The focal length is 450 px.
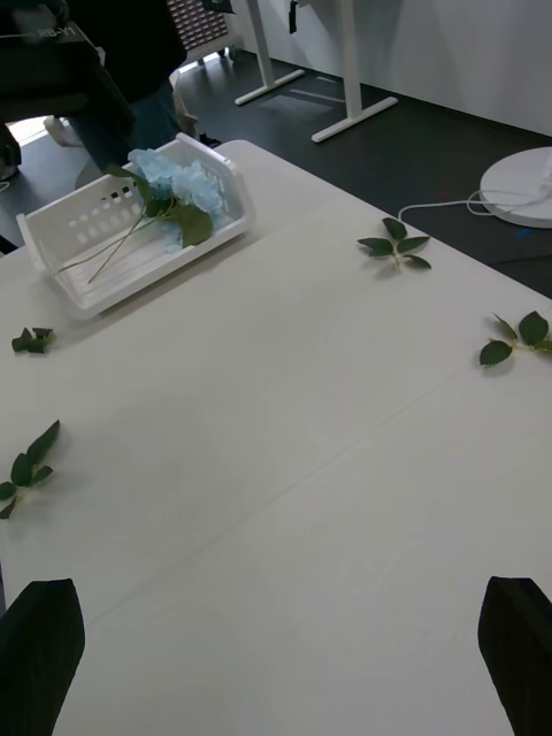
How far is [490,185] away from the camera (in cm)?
191.7

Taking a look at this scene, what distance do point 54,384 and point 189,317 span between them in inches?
9.07

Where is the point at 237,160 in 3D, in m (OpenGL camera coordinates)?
(-0.076, 0.487, -1.047)

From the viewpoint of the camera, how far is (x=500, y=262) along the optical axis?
168.7 centimetres

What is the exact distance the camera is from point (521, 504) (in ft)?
1.380

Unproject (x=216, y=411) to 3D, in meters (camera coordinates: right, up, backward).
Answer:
(-0.069, -0.053, -0.581)

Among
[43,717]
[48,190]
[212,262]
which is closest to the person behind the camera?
[43,717]

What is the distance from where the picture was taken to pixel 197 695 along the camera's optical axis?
385 millimetres

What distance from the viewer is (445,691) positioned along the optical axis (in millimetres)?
347

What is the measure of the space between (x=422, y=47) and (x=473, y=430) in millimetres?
2746

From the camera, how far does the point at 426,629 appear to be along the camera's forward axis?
0.376 meters

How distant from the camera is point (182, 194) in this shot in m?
0.781

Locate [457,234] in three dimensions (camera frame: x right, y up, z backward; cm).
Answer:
(77.1, 56.0, -185.6)

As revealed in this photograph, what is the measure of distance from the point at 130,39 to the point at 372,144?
1717 millimetres

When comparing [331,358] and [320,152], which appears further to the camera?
[320,152]

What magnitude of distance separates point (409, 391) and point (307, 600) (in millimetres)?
256

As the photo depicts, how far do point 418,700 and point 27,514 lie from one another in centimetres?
46.7

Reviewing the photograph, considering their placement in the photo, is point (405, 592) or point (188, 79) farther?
point (188, 79)

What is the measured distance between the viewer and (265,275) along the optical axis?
0.741m

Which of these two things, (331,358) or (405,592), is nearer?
(405,592)

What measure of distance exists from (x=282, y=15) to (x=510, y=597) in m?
4.191

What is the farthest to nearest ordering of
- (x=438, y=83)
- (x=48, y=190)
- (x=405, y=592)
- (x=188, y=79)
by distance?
1. (x=188, y=79)
2. (x=48, y=190)
3. (x=438, y=83)
4. (x=405, y=592)

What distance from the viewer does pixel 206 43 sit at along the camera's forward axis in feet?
13.156
